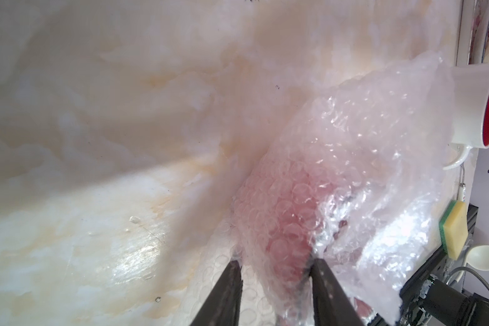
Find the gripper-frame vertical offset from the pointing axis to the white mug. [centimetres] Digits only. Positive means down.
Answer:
-5.7
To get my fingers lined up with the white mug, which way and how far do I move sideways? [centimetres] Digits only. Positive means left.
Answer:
-20.7
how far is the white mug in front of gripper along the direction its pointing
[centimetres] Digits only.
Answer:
15.3
